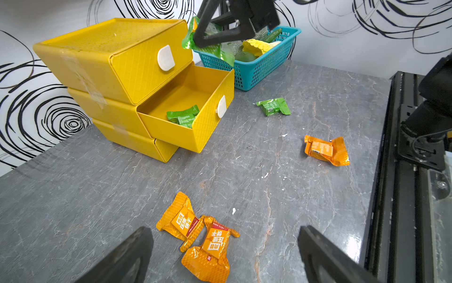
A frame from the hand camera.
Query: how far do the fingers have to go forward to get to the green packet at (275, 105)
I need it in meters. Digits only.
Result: 0.390
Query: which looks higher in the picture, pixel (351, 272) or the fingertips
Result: the fingertips
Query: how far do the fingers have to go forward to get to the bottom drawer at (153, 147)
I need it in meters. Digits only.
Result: 0.232
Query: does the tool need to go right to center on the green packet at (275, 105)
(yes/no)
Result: yes
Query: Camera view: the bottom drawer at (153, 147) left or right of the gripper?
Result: left
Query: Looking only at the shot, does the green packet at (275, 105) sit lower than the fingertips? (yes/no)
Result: no
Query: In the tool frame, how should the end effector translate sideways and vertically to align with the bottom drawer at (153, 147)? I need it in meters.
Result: 0.152 left, then 0.072 down
